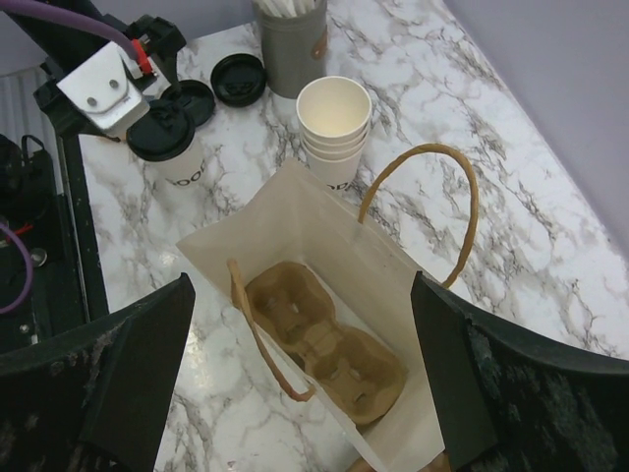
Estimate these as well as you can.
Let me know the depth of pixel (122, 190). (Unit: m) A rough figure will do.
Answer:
0.60
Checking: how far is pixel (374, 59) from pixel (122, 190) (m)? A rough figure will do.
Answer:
0.48
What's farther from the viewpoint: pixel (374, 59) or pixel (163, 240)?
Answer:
pixel (374, 59)
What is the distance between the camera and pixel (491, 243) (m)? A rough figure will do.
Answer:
0.56
